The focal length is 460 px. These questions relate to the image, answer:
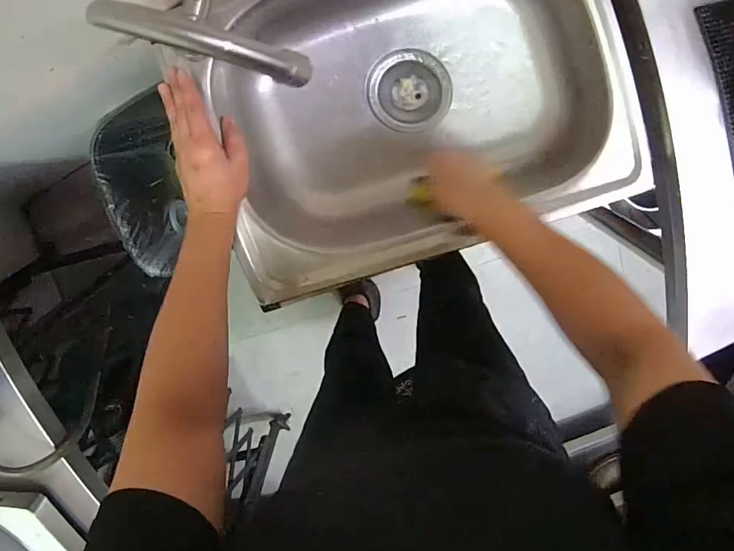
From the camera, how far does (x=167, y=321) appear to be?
1.197ft

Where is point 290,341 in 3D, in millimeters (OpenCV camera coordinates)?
(-247, 212, 1473)

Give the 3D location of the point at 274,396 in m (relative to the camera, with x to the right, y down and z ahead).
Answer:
(-0.321, 0.425, 1.559)

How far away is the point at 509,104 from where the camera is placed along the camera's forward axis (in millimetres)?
561

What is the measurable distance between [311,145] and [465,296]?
1.511 ft

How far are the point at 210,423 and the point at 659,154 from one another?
547 millimetres

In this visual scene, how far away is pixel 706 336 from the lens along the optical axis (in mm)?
489

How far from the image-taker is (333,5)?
49.5cm

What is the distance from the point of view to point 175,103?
423 mm

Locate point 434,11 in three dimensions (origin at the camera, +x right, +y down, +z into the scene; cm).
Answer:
(9.1, -34.7, 53.6)

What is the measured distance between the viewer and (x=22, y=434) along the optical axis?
24.90 inches

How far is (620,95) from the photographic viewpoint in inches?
16.72

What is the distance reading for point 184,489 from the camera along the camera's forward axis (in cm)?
28.9

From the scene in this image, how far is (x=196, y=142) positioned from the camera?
16.63 inches
